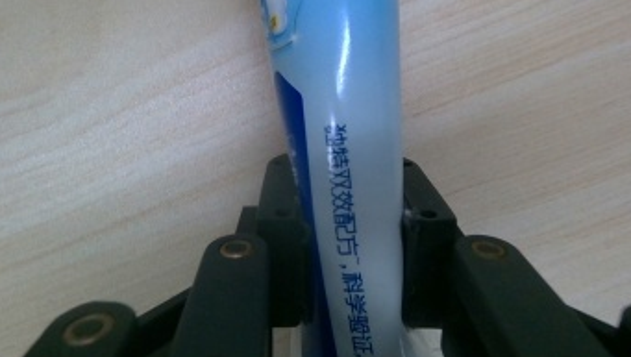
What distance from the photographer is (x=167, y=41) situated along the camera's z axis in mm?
109

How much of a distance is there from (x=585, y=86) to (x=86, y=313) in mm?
143

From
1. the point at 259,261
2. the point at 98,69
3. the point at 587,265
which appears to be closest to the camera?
the point at 259,261

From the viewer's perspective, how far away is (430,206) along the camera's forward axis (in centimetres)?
7.9

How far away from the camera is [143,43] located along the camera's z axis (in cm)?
10.8

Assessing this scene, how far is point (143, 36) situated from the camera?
0.108 metres

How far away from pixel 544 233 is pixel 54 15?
15.6 cm

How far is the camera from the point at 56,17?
0.344 ft

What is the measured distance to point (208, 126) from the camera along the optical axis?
0.367 ft

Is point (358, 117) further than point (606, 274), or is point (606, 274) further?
point (606, 274)

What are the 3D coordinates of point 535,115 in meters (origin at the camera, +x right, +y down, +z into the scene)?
(0.067, -0.019, 0.123)

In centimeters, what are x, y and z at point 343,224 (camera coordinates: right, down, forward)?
(0.5, 0.9, 7.7)

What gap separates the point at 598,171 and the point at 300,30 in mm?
108

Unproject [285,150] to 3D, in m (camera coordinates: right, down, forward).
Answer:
(-0.009, -0.008, 0.115)

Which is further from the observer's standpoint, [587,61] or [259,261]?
[587,61]

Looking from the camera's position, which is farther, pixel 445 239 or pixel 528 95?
pixel 528 95

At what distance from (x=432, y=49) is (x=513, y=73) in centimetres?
2.6

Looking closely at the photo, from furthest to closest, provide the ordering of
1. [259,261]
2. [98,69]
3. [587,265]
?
[587,265], [98,69], [259,261]

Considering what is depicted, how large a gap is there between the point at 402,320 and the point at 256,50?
79 mm

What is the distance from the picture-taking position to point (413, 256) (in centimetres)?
7.6

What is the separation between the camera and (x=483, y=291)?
62mm

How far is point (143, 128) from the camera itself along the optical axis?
0.360 ft

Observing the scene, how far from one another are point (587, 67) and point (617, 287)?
69 millimetres
